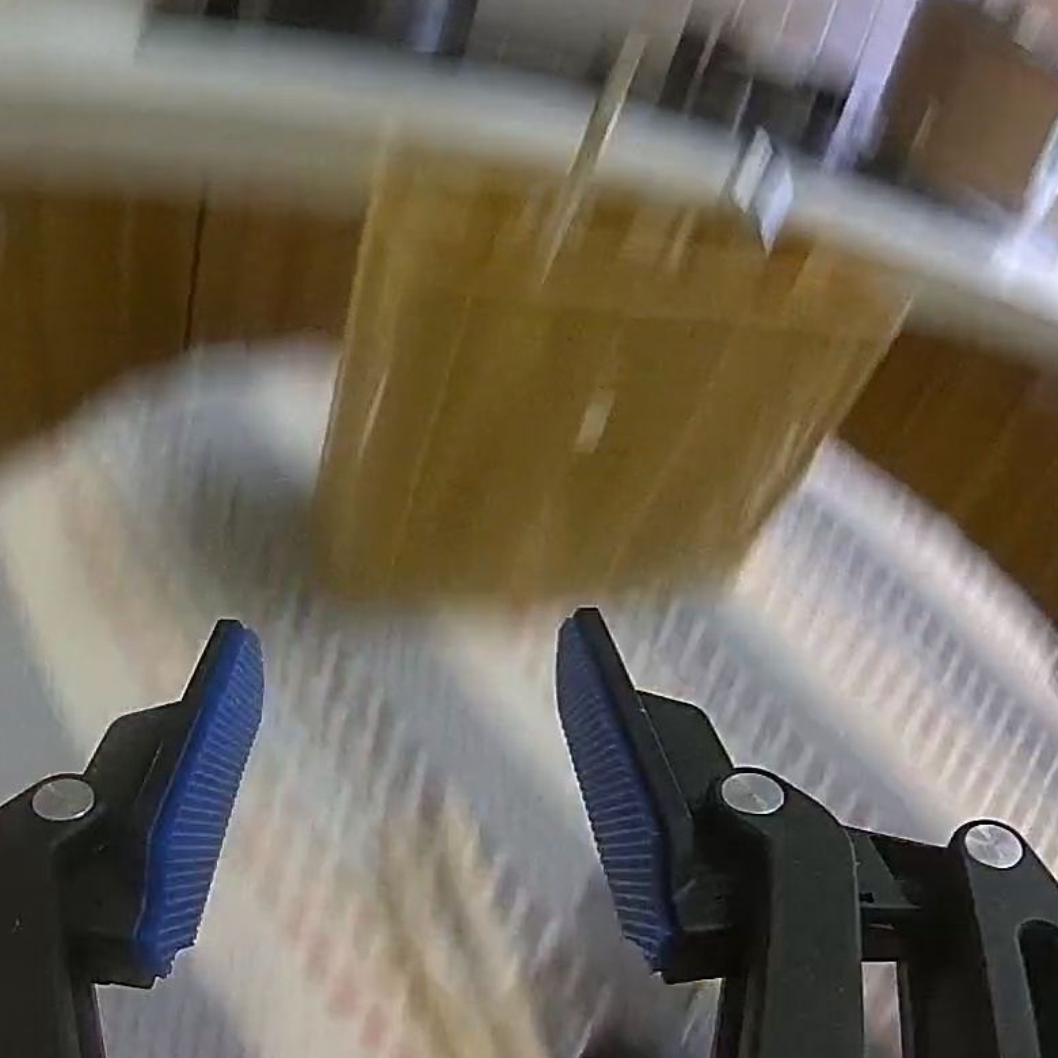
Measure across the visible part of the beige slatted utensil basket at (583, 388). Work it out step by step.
Actual size ~ 17.5 cm
Opposite edges: (398, 597), (676, 202)
Apparent size = sqrt((676 - 398)**2 + (597 - 202)**2) = 483 px
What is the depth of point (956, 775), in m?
0.284
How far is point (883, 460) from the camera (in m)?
0.664
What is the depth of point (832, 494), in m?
0.422
